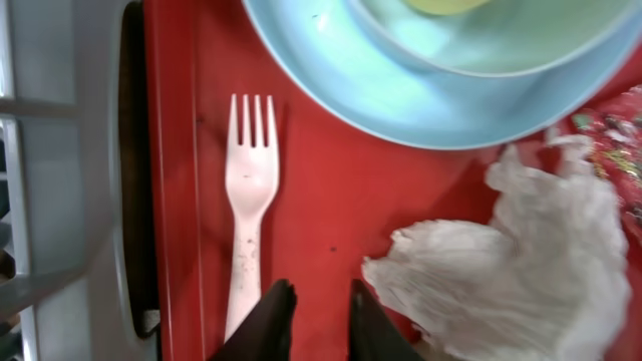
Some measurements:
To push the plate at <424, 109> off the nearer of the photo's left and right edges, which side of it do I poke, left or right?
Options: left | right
left
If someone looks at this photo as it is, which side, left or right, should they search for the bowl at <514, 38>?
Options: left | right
right
